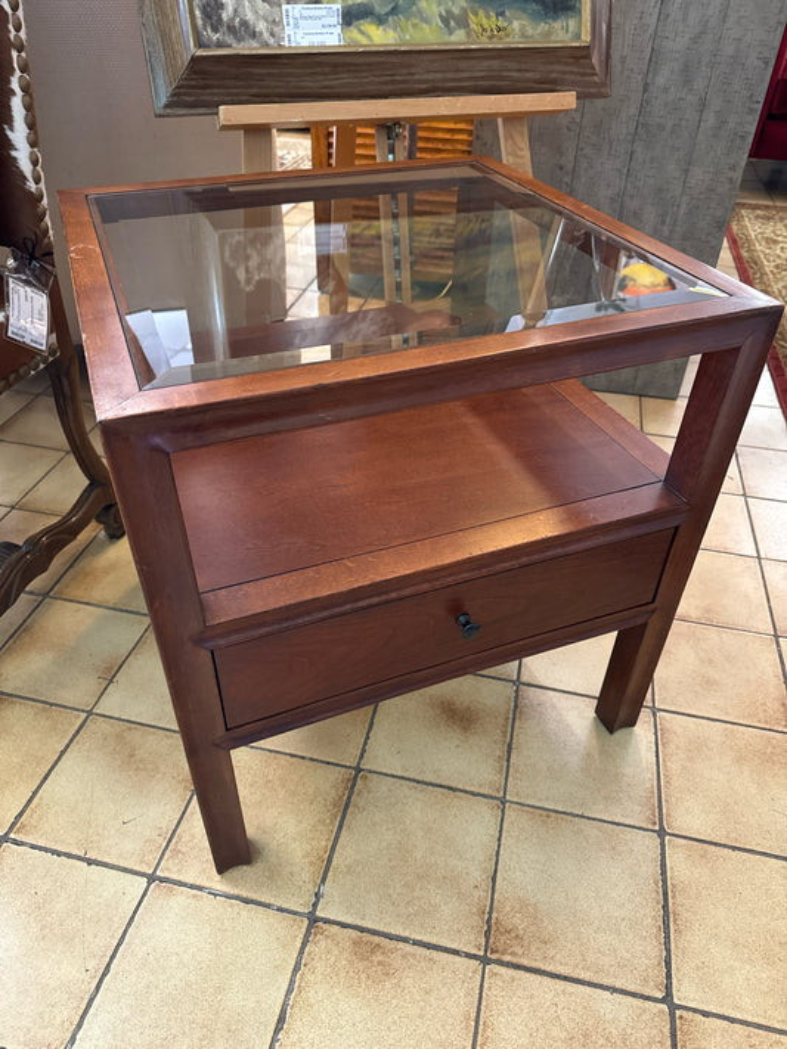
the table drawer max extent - 45 centimeters.
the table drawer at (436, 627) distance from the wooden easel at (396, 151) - 76 centimeters.
